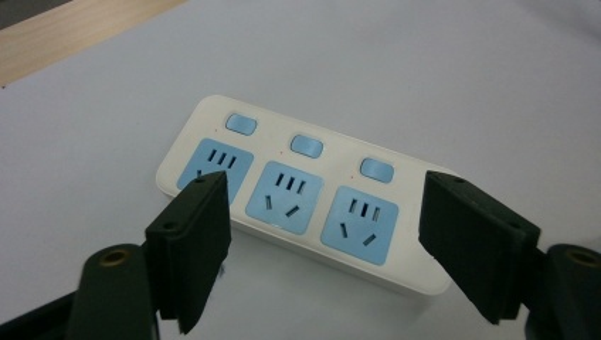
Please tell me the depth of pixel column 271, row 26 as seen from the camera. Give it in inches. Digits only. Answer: 10.3
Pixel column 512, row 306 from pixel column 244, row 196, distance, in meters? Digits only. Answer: 0.126
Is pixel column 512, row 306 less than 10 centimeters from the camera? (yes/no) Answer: Yes.
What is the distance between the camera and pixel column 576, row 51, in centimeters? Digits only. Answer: 25.0
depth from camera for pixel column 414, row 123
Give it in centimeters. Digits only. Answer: 22.2
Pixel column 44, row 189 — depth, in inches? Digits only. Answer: 7.9
